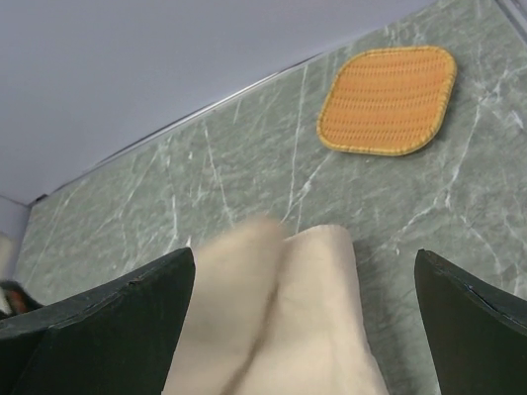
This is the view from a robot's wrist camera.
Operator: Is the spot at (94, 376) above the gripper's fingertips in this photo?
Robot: no
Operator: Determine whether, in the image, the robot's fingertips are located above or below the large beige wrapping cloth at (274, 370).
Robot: above
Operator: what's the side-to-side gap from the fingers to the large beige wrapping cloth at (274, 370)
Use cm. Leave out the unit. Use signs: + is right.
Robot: -4.4
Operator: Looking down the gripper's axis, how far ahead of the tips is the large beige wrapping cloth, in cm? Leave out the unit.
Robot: 6.2
